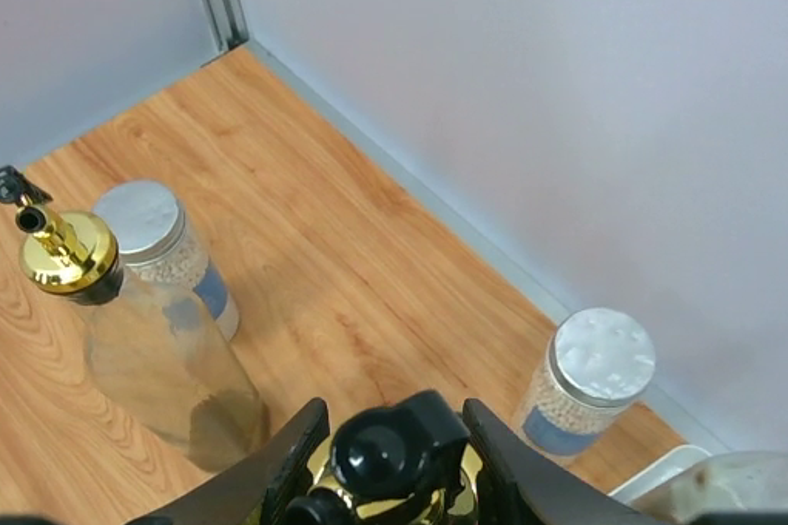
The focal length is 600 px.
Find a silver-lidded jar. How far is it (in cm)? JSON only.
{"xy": [596, 369], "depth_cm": 32.4}
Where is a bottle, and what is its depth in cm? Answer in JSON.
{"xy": [156, 351], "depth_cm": 28.1}
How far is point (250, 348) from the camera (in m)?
0.496
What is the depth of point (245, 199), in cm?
56.5
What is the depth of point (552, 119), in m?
0.398
